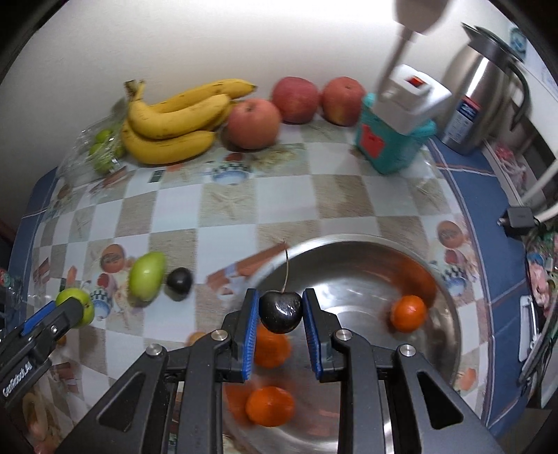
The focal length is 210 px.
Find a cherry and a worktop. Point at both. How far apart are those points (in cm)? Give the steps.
Cherry: at (281, 312), depth ≈ 11.6 cm
Worktop: at (244, 217), depth ≈ 23.2 cm
Gap in the image plane ≈ 7.6 cm
Depth gap = 23.2 − 11.6 = 11.6 cm
Total distance = √(gap in the image plane² + depth gap²) = √(7.6² + 11.6²) = 13.9 cm
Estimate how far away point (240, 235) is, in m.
0.225
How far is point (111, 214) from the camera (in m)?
0.245
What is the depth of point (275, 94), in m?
0.262
